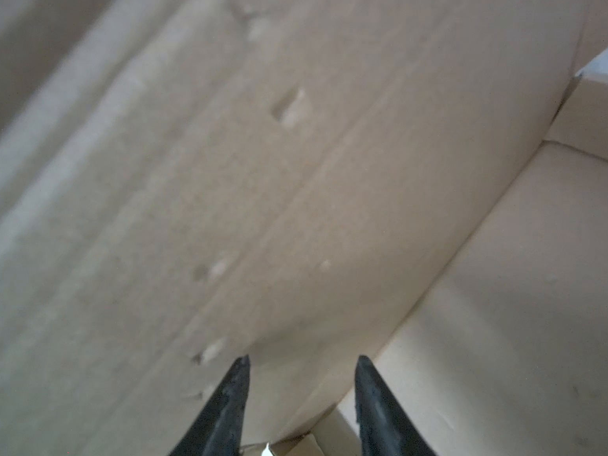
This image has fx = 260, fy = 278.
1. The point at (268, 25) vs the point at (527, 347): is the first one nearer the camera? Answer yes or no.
yes
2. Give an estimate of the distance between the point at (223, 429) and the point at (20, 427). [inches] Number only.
2.0
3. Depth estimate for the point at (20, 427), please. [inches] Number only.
2.6
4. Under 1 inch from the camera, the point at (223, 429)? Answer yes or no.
no
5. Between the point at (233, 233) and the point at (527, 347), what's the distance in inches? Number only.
7.9
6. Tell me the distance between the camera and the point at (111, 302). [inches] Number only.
2.5
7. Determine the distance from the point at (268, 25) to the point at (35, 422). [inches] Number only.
4.1
